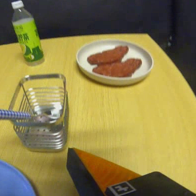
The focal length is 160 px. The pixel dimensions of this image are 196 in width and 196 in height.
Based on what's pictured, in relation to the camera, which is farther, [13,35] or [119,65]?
[13,35]

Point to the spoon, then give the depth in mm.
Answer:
(8, 114), 176 mm

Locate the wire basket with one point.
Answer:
(40,109)

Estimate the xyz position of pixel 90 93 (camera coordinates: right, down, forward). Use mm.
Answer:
(-16, -10, 339)

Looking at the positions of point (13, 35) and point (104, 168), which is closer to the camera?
point (104, 168)

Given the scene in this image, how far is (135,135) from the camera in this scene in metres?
0.26

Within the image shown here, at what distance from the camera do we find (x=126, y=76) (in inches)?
14.52

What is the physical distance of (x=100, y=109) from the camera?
306 millimetres

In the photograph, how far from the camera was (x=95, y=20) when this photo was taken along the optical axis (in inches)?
24.78

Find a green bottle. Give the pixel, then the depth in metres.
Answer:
[27, 34], 0.348 metres

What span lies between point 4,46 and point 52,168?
0.58 meters

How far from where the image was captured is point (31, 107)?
10.80 inches

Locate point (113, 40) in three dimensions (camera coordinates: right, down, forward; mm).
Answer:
(58, -187, 461)

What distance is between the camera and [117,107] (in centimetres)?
31.2

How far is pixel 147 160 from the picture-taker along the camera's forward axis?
229 mm

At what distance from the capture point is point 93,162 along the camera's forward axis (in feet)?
0.40

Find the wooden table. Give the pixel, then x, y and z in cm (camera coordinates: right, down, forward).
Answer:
(128, 136), at (5.4, 7.0, 26.3)

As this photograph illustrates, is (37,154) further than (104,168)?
Yes

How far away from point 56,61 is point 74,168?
373 mm

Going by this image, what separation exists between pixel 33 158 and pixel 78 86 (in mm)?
195

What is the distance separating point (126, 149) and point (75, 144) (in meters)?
0.08
